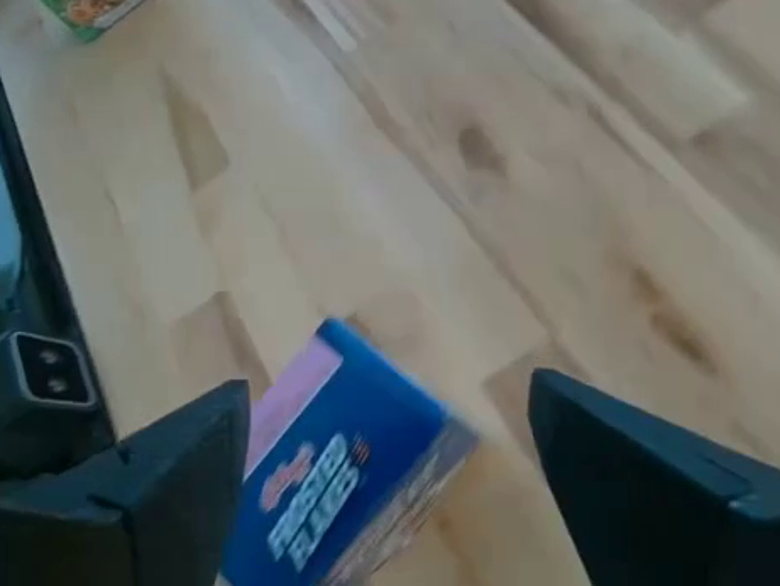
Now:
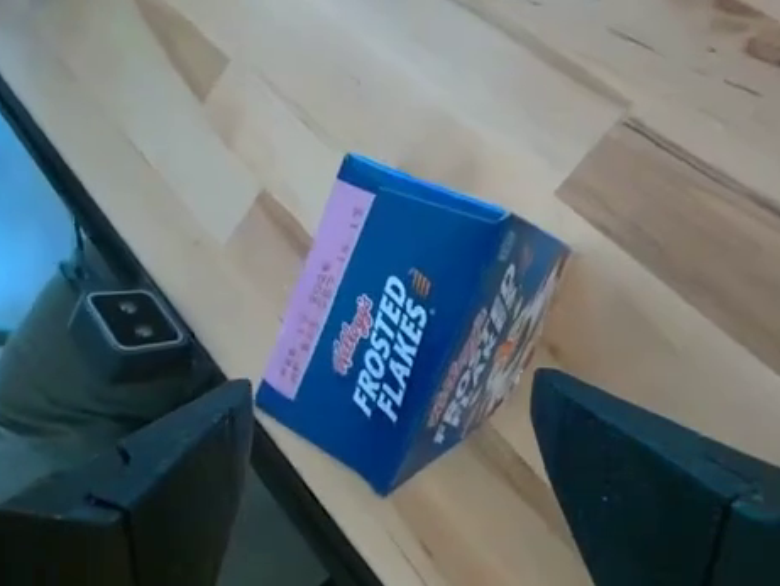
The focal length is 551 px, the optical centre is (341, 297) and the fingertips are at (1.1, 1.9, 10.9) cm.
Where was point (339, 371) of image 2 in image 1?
[263, 507]
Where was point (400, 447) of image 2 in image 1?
out of view
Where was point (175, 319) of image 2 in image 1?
[91, 381]
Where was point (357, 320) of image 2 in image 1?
[295, 465]
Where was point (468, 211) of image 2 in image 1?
[420, 405]
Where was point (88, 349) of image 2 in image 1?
out of view
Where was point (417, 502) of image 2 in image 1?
out of view
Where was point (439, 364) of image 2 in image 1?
[356, 526]
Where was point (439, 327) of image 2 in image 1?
[365, 493]
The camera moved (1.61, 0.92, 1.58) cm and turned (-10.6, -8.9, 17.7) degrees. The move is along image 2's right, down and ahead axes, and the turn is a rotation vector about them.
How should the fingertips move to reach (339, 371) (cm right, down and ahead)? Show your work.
Same point in image 1: (263, 507)
Lens distortion: small
Without the rotation = (263, 507) rotated by (10.6, 8.9, -17.7) degrees = (398, 398)
Parallax in x = 398 - 339 = 59 px
Pixels from centre = 398 - 341 = 57 px
Depth = (focal length * move right - pixels from centre * move ahead) / parallax = (551 * 1.61 - 57 * 1.58) / 59 = (887.11 - 90.06) / 59 = 797.05 / 59 = 13.5 cm
Right of the camera = (x - centre x) * depth / focal length = (339 - 341) * 13.5 / 551 = 0.0 cm
Down from the camera = (y - centre y) * depth / focal length = (371 - 297) * 13.5 / 551 = 1.8 cm
Offset = (right, down, depth) - fingertips = (0.0, 1.8, 13.5) - (1.1, 1.9, 10.9) = (-1.1, -0.1, 2.6) cm
Would the fingertips close on that exact spot? no
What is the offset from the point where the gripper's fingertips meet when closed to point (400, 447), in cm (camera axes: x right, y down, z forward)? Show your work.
Same point in image 1: out of view, so can't triangulate
Depth by eye ≈ 12.3 cm
Right of the camera = (x - centre x) * depth / focal length = (400 - 341) * 12.3 / 551 = 1.3 cm
Down from the camera = (y - centre y) * depth / focal length = (447 - 297) * 12.3 / 551 = 3.3 cm
Offset = (right, down, depth) - fingertips = (1.3, 3.3, 12.3) - (1.1, 1.9, 10.9) = (0.2, 1.4, 1.4) cm
Would the fingertips close on that exact spot? no
